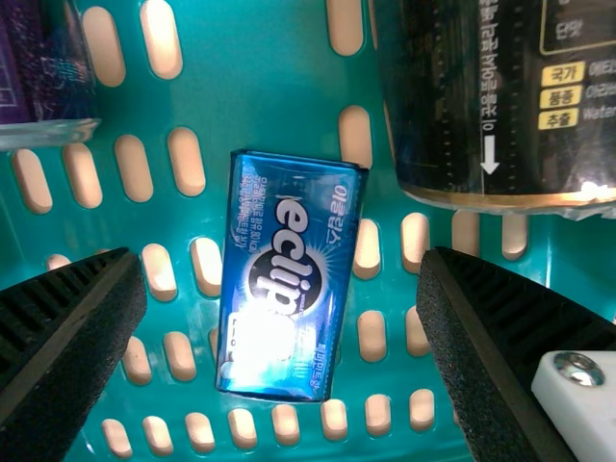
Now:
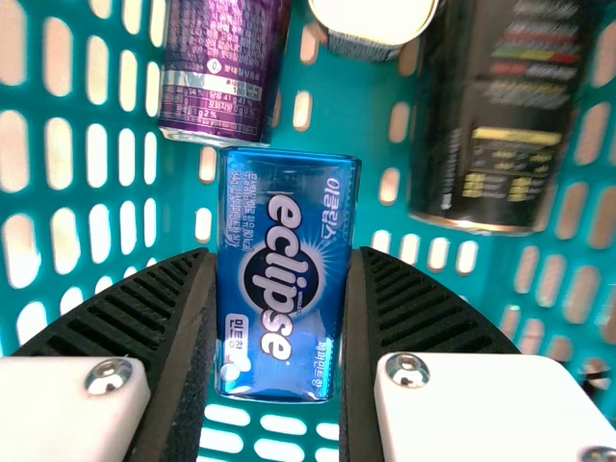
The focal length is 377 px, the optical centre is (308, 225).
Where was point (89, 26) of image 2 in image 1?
out of view
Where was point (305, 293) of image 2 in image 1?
moved
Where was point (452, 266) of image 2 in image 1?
[497, 250]
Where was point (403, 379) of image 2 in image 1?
on the gripper
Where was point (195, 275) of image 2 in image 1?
on the gripper
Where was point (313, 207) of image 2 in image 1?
moved
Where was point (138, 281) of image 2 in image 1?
on the gripper
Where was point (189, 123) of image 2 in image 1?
out of view
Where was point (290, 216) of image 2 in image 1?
moved
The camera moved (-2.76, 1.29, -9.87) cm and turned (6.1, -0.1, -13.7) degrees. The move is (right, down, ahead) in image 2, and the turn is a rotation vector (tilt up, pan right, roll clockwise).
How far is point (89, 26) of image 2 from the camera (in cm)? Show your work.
Same point in image 1: out of view, so can't triangulate
Depth by eye ~ 14.3 cm
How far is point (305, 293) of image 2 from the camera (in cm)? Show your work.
Same point in image 1: it moved, so can't triangulate
Depth by eye ~ 11.0 cm
